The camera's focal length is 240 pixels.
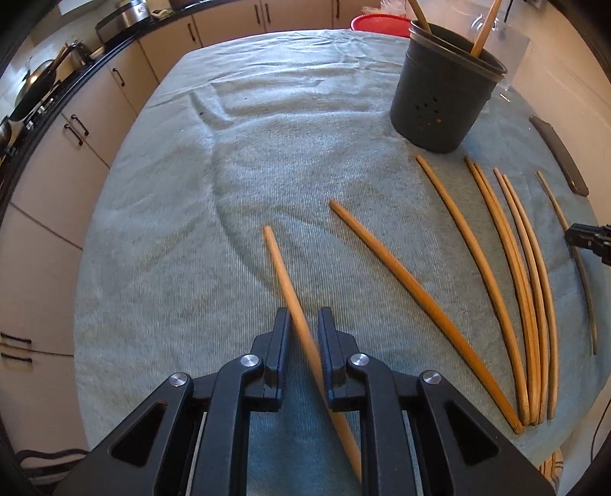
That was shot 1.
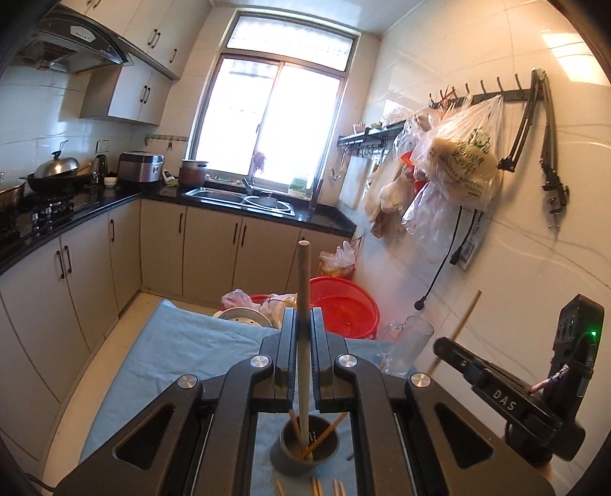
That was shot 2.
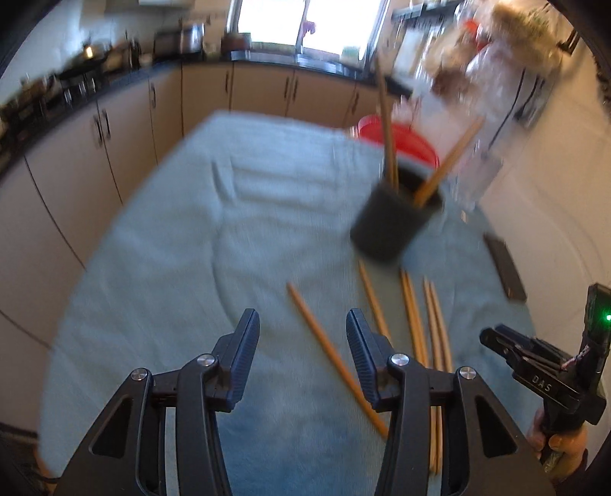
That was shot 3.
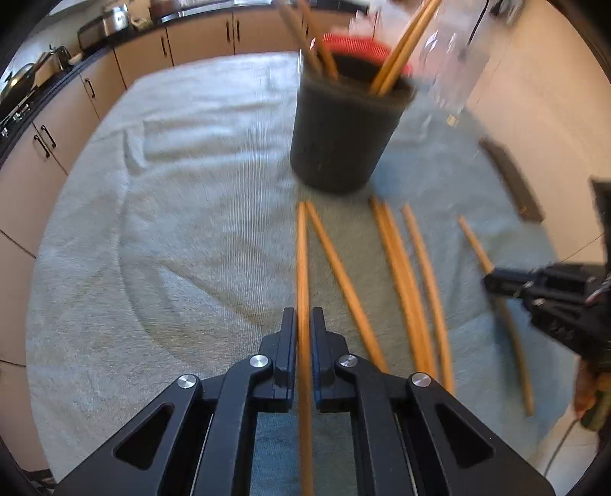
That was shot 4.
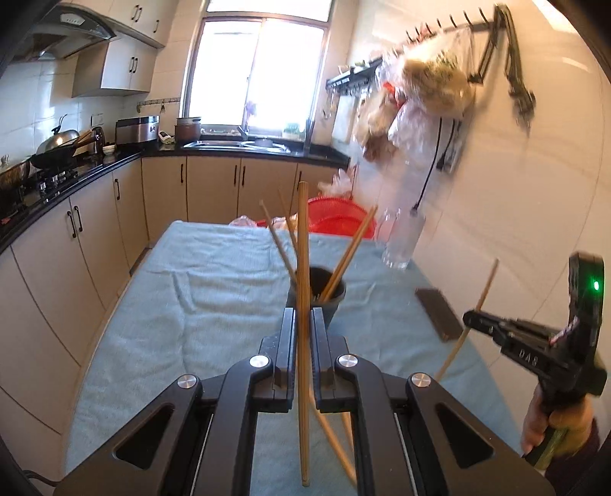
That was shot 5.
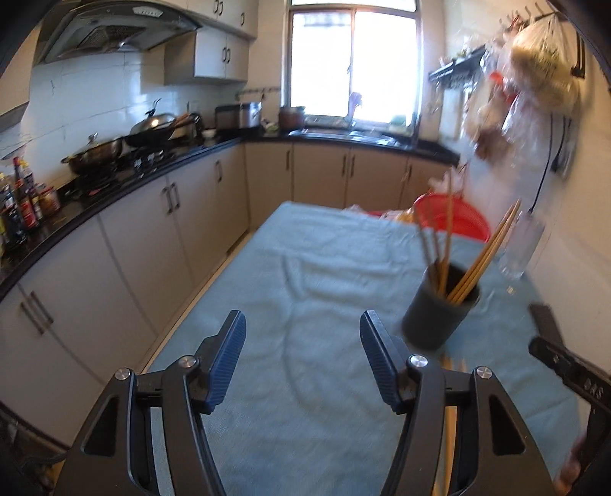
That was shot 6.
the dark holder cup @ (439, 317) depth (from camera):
0.233 m
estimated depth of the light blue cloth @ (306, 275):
0.393 m
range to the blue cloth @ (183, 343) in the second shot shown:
0.436 m
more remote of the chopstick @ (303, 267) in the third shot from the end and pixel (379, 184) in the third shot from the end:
Pixel (379, 184) in the third shot from the end
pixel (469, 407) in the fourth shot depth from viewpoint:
0.123 m
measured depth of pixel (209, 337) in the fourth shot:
0.134 m
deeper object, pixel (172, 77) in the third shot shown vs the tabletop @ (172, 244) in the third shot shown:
Pixel (172, 77) in the third shot shown
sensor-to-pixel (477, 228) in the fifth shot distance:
0.519 m
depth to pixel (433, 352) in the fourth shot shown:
0.142 m
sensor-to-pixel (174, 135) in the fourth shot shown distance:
0.209 m
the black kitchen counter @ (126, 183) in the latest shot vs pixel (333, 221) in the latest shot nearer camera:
Pixel (333, 221) in the latest shot
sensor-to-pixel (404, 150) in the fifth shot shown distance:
0.702 m
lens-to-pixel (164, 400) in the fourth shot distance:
0.053 m
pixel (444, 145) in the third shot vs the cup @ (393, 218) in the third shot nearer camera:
The cup @ (393, 218) in the third shot
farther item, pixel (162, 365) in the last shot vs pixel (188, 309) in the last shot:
Pixel (188, 309) in the last shot
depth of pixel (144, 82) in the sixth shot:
0.927 m
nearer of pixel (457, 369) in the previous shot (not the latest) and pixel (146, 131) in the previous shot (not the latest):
Pixel (457, 369) in the previous shot (not the latest)
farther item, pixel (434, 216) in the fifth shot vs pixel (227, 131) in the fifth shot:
Pixel (227, 131) in the fifth shot
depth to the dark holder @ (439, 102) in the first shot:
0.123 m
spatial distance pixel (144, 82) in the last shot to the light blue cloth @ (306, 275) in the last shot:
1.619 m
